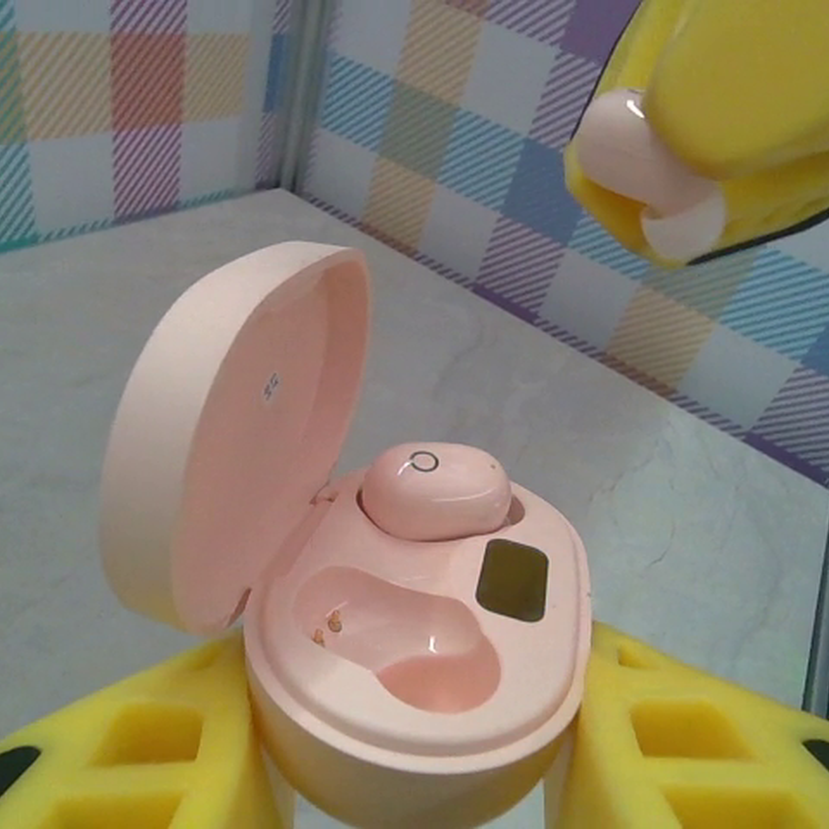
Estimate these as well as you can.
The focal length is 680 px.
If a cloth were dragged sideways across the view toward the right, which would be the final one it met, the lid seen at 242,389 or the pale pink earbud seen at 427,491? Answer: The pale pink earbud
Would sliding the lid seen at 242,389 a little leftward in the image bring it nearer to the pale pink earbud seen at 427,491? Answer: No
